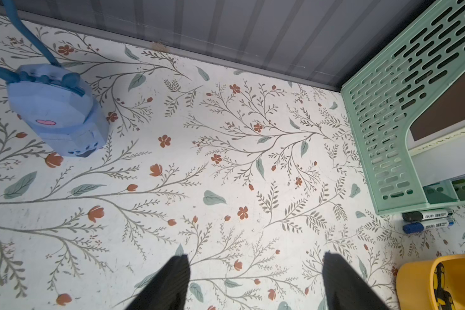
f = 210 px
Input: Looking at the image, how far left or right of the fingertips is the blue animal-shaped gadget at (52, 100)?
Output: 16.3 centimetres left
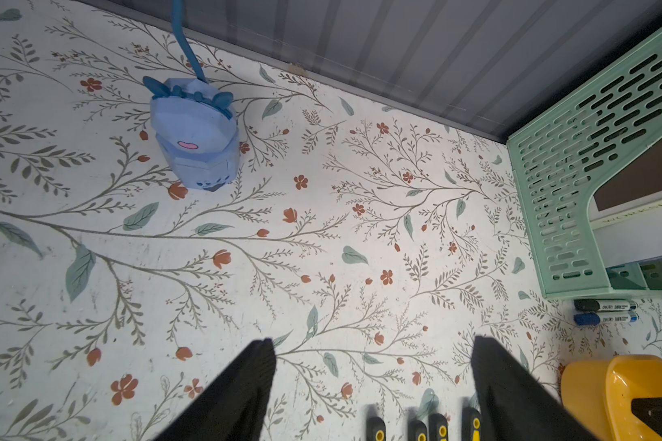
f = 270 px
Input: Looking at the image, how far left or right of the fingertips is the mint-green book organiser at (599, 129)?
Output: 29.6 centimetres right
